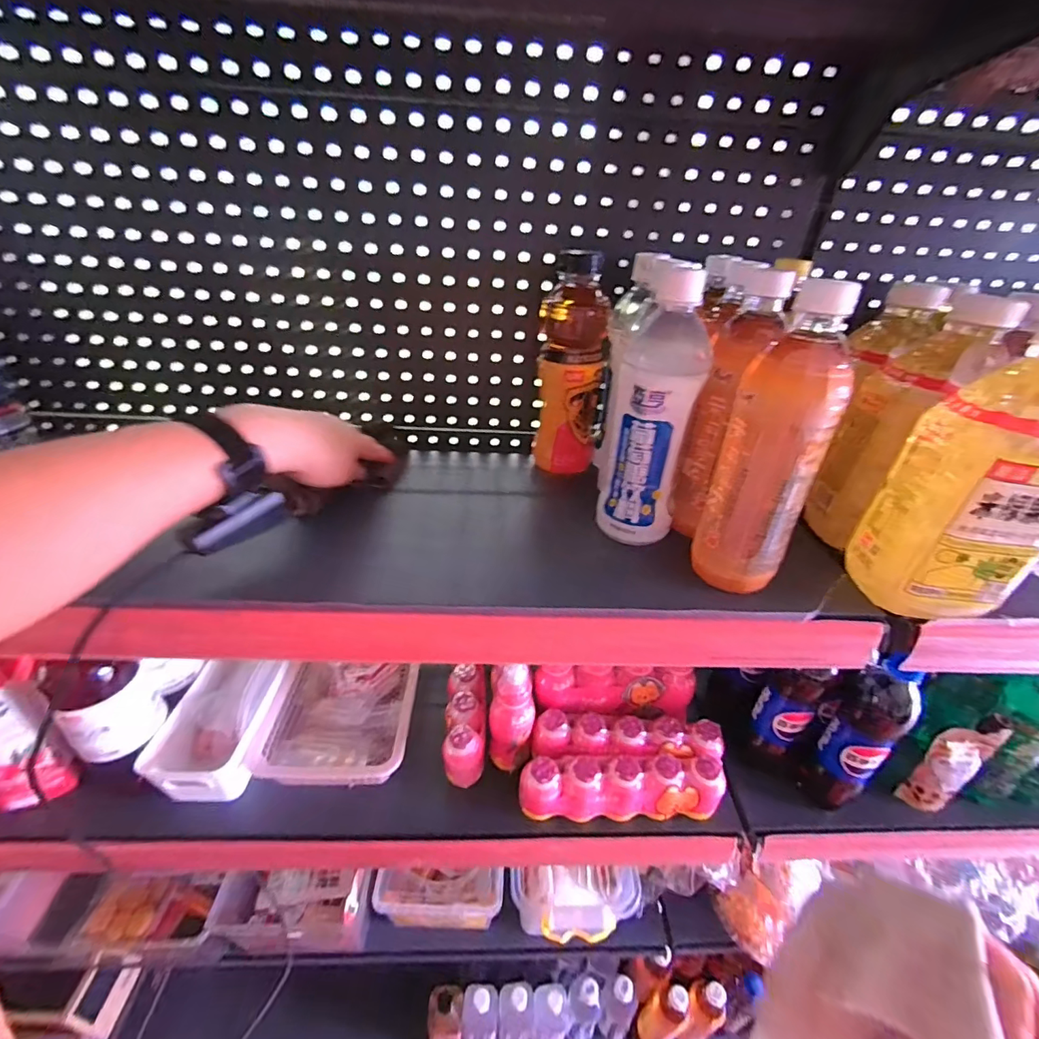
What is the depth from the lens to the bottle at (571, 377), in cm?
49.7
